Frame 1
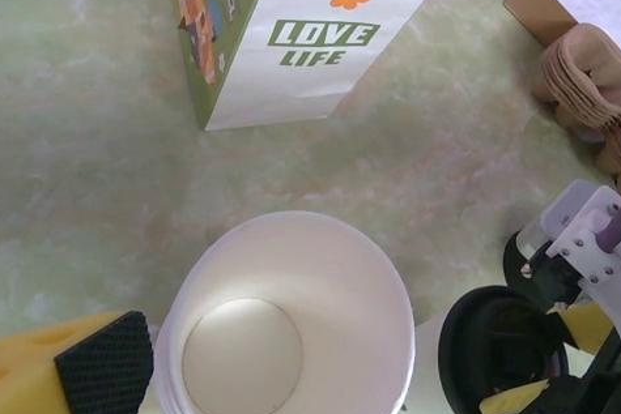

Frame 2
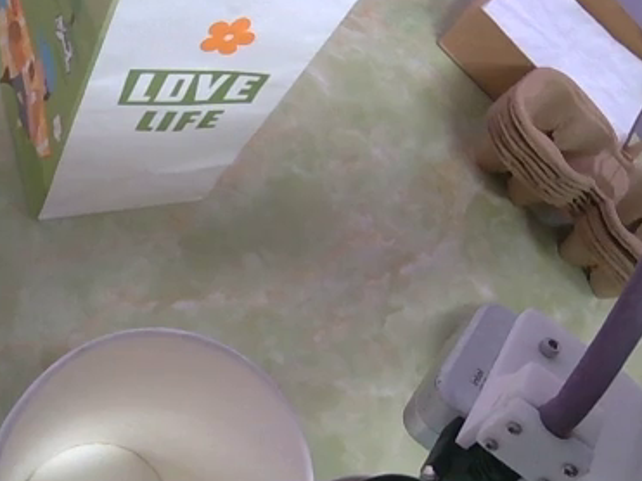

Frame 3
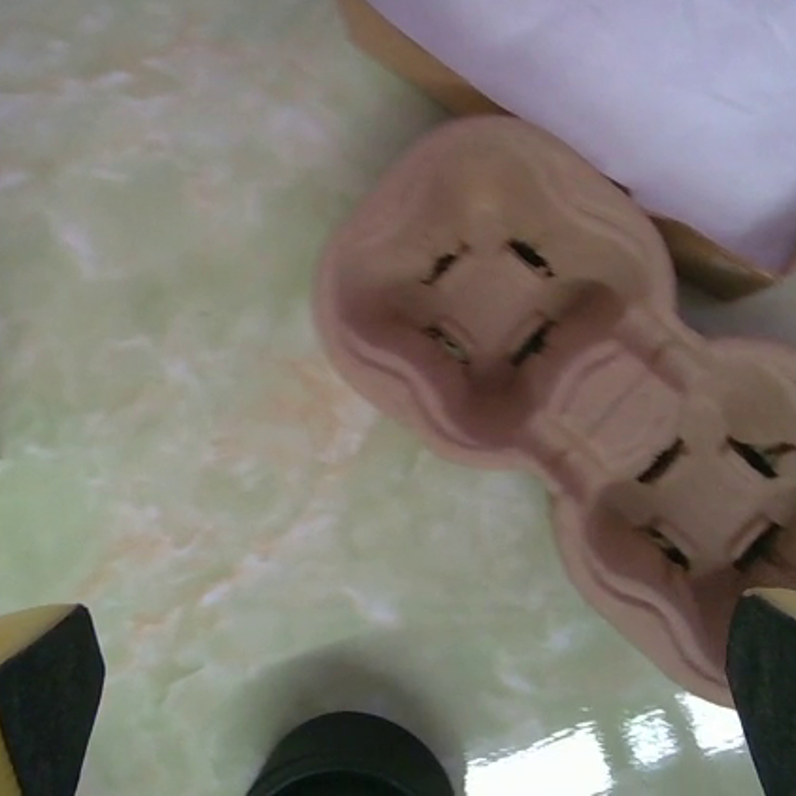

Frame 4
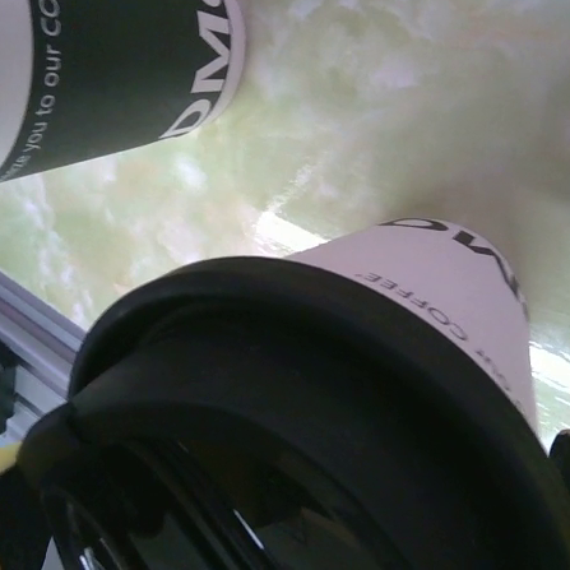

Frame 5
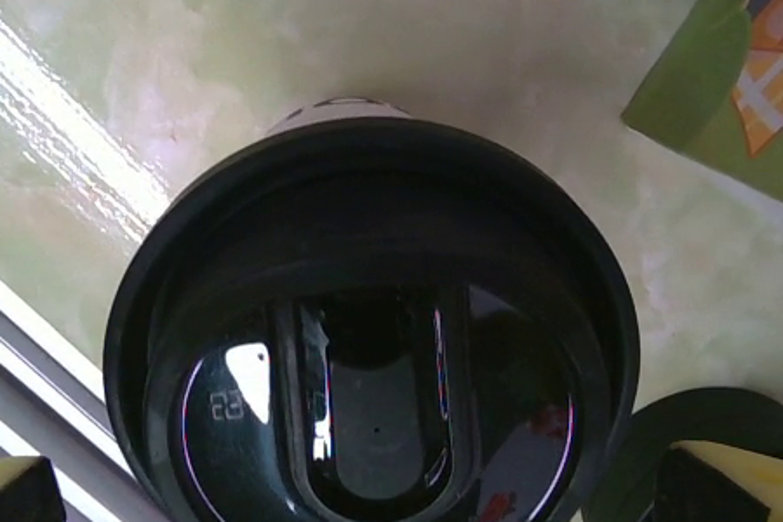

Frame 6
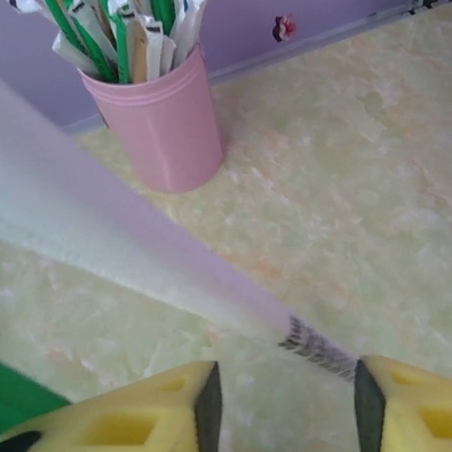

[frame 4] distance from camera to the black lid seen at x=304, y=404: 5.4 centimeters
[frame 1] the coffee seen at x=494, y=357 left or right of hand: right
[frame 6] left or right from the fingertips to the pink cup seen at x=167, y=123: left
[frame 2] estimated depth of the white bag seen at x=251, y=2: 28.7 centimeters
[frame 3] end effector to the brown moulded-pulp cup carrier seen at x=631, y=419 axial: 13.4 centimeters
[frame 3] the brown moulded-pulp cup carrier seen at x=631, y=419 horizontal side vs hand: right
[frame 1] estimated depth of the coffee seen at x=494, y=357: 28.5 centimeters
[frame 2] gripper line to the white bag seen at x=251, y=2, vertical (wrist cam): up by 2.1 centimeters
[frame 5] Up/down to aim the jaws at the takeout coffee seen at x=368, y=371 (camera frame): up
